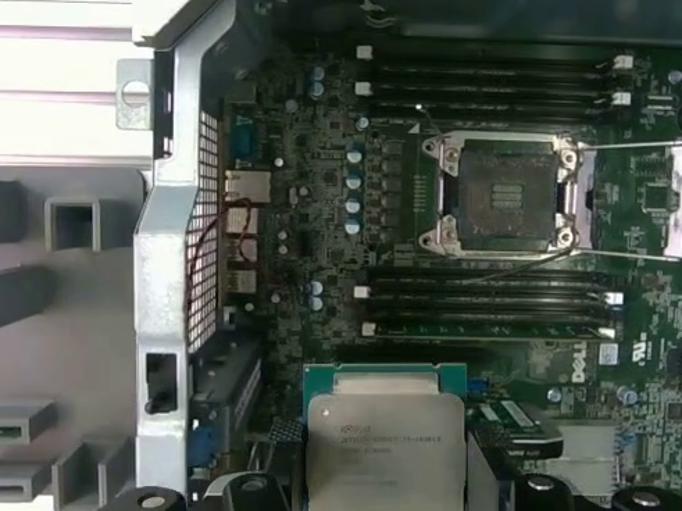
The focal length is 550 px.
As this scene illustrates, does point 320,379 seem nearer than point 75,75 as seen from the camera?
Yes

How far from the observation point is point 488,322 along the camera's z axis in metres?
0.333

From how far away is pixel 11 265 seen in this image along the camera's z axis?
34.1 cm

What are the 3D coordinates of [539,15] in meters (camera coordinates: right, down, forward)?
(0.104, -0.126, 0.279)

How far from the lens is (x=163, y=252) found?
0.178m

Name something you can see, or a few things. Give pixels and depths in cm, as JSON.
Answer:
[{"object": "open socket", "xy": [500, 196], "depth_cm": 32.4}, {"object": "cpu", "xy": [385, 454], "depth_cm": 14.7}]

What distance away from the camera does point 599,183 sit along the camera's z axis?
0.327m

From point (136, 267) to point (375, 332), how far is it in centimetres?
17.7

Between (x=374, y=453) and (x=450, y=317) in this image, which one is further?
(x=450, y=317)

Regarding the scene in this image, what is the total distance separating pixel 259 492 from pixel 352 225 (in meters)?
0.225

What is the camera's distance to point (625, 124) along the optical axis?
32.3cm

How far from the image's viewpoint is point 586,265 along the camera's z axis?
0.332 metres

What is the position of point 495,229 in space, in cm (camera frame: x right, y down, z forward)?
(9.2, -1.6, 32.6)

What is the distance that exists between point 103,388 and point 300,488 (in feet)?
0.838

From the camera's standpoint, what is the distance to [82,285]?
13.53 inches

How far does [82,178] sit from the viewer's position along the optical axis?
0.337 meters

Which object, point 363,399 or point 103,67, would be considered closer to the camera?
point 363,399

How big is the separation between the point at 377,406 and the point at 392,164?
0.197 meters
